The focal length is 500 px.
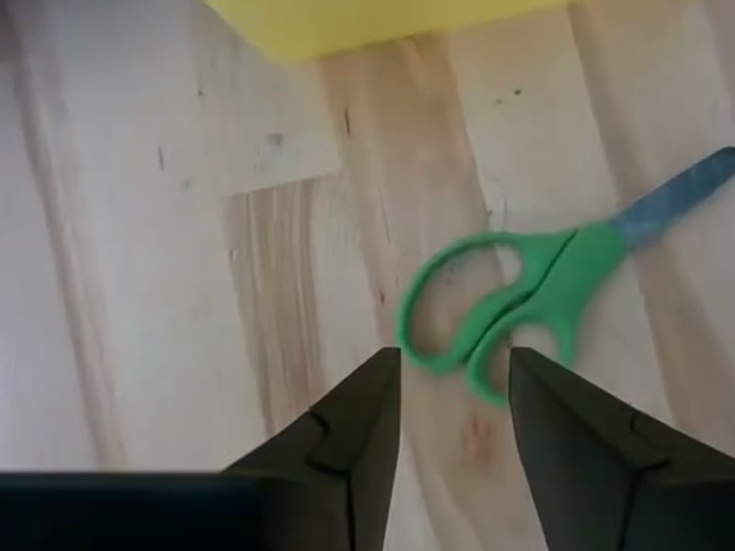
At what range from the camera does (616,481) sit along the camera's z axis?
6.0cm

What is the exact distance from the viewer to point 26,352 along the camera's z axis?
0.178 metres

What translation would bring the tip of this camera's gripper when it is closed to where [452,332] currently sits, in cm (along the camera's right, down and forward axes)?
(0.9, -0.1, 5.8)

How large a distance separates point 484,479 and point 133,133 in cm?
16.9

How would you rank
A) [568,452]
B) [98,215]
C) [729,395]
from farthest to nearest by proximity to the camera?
[98,215] → [729,395] → [568,452]

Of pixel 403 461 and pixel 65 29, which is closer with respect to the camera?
pixel 403 461

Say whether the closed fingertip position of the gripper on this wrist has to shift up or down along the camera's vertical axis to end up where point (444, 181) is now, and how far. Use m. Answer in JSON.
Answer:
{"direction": "up", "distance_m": 0.053}

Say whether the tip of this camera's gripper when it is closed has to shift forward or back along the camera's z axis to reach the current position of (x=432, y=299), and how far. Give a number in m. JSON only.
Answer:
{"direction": "forward", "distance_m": 0.059}

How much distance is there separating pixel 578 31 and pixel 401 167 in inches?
3.11

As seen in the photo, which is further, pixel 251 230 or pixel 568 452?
pixel 251 230

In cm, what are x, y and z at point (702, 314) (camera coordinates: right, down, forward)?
(11.4, 1.3, 15.8)

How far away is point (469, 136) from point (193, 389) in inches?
5.01

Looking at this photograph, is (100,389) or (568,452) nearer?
(568,452)

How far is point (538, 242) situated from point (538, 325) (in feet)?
0.091

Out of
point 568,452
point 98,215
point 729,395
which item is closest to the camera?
point 568,452

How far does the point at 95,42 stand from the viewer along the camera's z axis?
0.602 ft

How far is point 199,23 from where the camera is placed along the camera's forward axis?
181 millimetres

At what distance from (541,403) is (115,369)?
5.81 inches

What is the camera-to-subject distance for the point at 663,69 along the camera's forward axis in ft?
0.540

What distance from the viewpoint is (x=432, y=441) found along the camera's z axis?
0.164m

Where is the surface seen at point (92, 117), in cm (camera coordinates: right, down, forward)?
(-9.5, -5.5, 18.2)

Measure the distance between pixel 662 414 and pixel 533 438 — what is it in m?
0.099

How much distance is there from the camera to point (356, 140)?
0.173m

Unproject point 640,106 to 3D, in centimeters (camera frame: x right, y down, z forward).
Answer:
(9.5, -5.9, 16.5)

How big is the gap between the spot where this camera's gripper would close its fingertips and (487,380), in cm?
6.0

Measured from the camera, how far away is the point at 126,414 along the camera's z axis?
0.174 m

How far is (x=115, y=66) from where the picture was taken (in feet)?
0.598
